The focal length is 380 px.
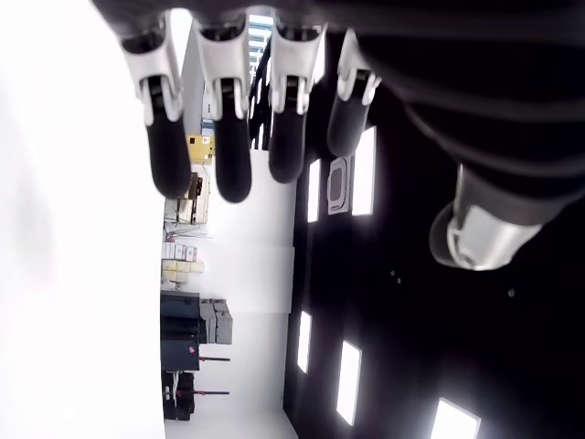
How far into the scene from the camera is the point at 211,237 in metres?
4.422

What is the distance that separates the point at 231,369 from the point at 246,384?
0.991 feet

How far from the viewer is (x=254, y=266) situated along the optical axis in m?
4.619

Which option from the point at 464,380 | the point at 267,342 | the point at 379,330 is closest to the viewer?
the point at 464,380

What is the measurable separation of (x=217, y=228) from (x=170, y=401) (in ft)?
6.925

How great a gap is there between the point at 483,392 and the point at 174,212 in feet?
11.333

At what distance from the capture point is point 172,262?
4231 millimetres

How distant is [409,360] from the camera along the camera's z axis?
116.60 inches

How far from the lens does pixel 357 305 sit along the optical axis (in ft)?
12.338

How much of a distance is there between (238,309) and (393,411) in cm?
228.3

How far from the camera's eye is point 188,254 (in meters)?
4.304

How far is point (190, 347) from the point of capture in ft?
10.932

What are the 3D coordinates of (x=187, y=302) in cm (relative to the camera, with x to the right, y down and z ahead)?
(-103.3, 75.7, 367.0)

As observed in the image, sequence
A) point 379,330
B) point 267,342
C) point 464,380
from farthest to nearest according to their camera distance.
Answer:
point 267,342
point 379,330
point 464,380

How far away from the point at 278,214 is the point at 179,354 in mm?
2166

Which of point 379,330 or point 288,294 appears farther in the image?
point 288,294

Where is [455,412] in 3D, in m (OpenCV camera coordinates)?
(1.095, 1.242, 2.106)

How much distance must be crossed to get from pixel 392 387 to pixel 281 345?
196.6 cm

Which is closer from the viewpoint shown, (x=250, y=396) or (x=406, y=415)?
(x=406, y=415)

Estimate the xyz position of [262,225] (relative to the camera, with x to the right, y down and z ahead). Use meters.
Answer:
(-0.347, -0.012, 4.675)

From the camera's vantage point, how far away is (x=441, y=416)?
7.271 ft

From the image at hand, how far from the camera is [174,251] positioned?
4.242 meters

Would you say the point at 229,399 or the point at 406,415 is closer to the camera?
the point at 406,415
